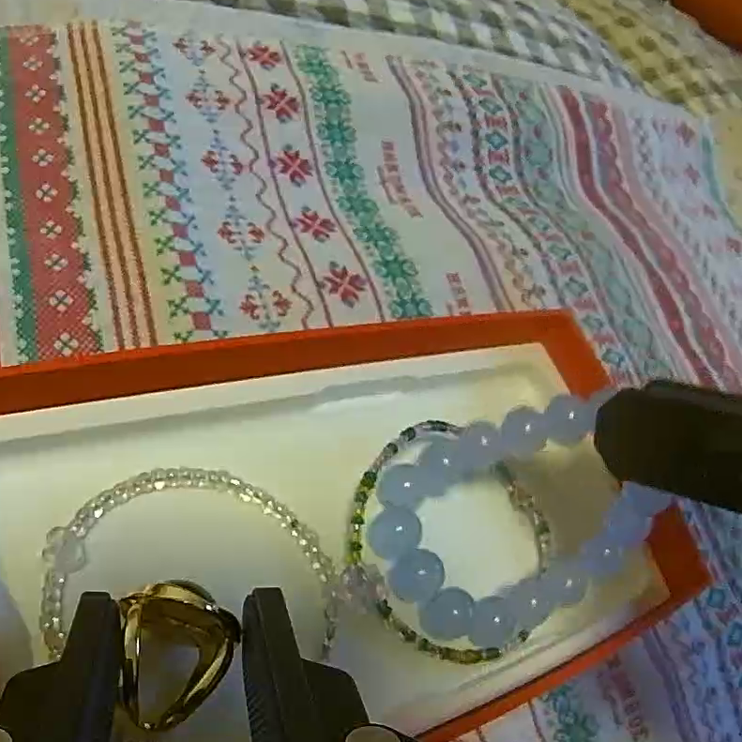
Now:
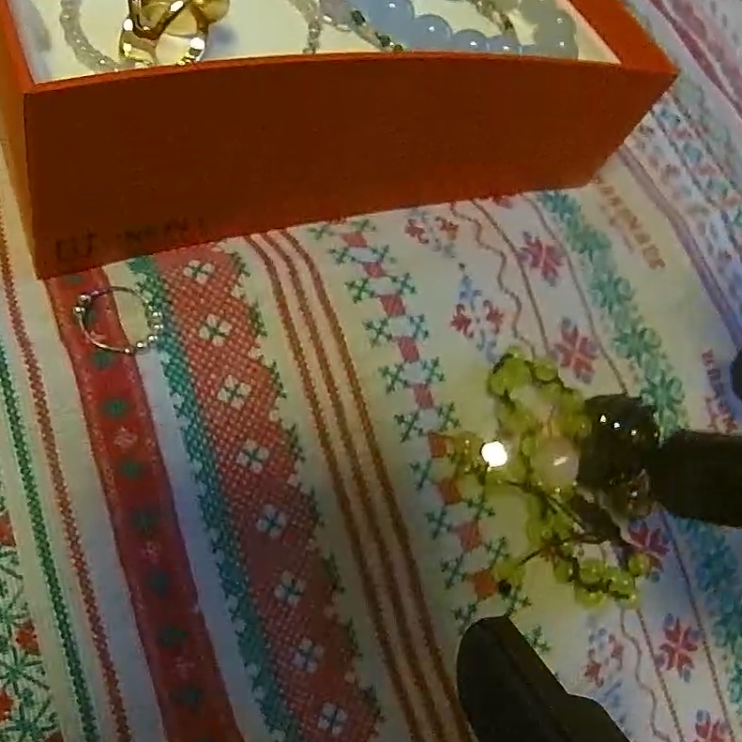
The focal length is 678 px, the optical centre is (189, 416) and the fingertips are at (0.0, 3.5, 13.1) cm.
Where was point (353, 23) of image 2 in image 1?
[373, 609]
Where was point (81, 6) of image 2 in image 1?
[65, 590]
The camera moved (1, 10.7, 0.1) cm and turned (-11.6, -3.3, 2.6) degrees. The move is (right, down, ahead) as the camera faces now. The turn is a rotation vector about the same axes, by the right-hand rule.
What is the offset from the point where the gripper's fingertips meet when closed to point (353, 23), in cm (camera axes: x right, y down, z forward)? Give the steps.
In image 1: (373, 609)
Lens distortion: too large to triangulate
Depth by eye: about 14.4 cm
Right of the camera: about 4.1 cm
Down from the camera: about -9.7 cm
From the fingertips = (right, down, depth) - fingertips = (4.1, -9.7, 14.4) - (0.0, 3.5, 13.1) = (4.1, -13.2, 1.3) cm
Between the fingers? no
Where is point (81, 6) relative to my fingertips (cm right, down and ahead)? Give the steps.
In image 1: (65, 590)
Lens distortion: too large to triangulate
Depth by eye: about 13.8 cm
Right of the camera: about -2.6 cm
Down from the camera: about -9.7 cm
From the fingertips = (right, down, depth) - fingertips = (-2.6, -9.7, 13.8) - (0.0, 3.5, 13.1) = (-2.6, -13.2, 0.7) cm
Between the fingers? no
